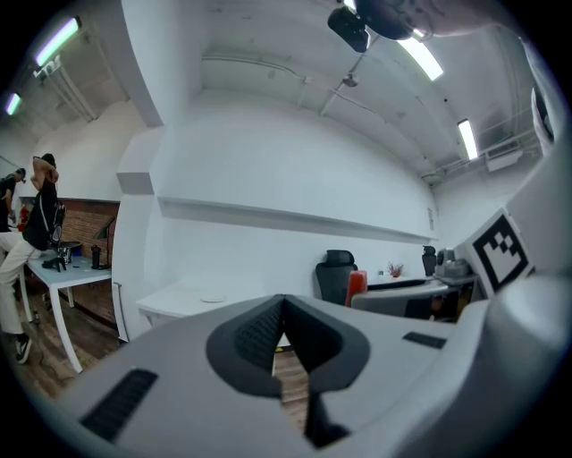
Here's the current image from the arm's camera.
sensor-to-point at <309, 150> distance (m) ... 1.42
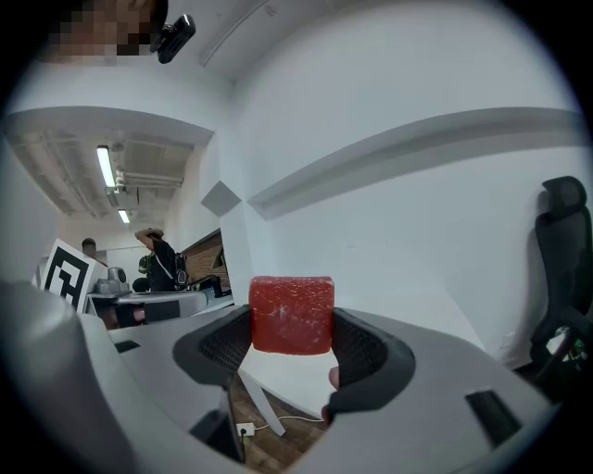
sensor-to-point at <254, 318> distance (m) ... 0.10
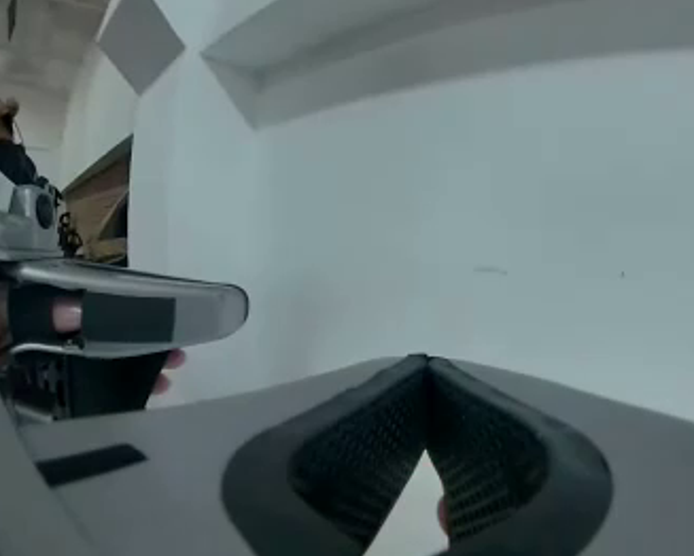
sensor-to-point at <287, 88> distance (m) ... 0.64
